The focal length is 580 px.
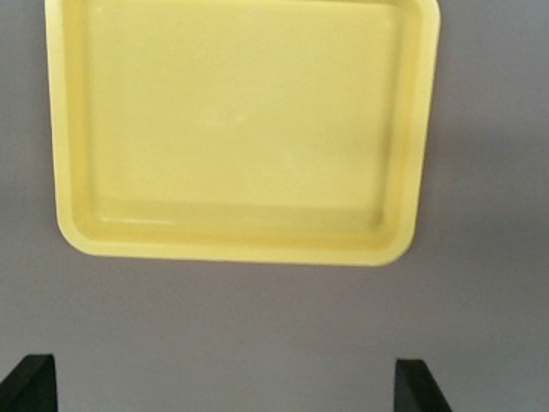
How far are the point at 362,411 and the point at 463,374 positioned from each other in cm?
11.6

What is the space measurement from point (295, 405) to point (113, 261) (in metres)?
0.252

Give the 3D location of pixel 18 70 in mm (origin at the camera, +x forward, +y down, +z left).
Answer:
(513, -123, 233)

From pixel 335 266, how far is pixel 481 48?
0.250 metres

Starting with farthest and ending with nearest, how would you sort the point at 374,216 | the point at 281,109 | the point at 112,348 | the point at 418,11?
the point at 112,348 → the point at 374,216 → the point at 281,109 → the point at 418,11

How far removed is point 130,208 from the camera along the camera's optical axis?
22.11 inches

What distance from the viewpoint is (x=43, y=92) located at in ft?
1.707

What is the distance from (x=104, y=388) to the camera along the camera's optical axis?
0.632 metres

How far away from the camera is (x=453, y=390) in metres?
0.640

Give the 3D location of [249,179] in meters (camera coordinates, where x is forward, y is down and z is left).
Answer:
(0.553, -0.026, 0.024)

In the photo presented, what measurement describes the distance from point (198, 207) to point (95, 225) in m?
0.100

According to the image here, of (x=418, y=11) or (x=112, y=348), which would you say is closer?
(x=418, y=11)

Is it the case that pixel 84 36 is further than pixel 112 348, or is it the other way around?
pixel 112 348

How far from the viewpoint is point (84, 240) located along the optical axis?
544 millimetres

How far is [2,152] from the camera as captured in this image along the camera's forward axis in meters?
0.539

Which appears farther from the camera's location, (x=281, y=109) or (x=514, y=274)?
(x=514, y=274)

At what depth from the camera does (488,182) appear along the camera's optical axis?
557 mm

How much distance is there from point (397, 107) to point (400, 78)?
1.09 inches

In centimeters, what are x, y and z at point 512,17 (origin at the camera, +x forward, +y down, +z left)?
(50.4, -16.9, -21.3)

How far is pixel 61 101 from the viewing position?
0.494 meters

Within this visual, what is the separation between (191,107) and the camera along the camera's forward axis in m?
0.528

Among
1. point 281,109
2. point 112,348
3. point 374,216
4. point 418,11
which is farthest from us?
point 112,348

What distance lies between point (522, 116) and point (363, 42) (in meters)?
0.167
